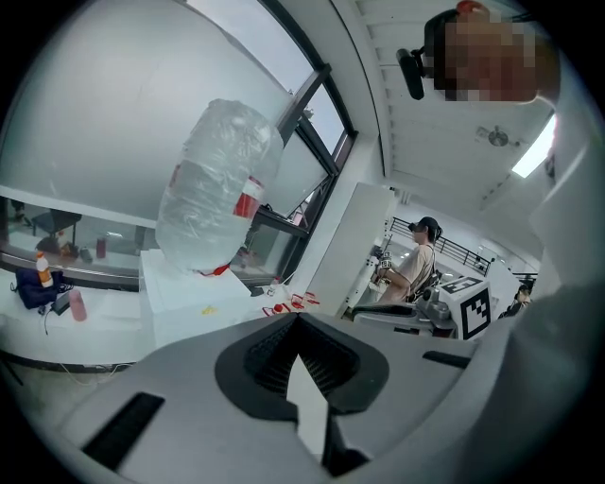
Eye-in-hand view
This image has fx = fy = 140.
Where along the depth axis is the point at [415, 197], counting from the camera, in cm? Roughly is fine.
587 centimeters
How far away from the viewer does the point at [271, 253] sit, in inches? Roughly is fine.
63 inches
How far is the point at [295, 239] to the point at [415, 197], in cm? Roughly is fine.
745 centimeters
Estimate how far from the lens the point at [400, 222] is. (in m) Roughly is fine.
6.27 meters
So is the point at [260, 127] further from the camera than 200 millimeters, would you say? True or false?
true
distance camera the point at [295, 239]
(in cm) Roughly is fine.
170 centimeters
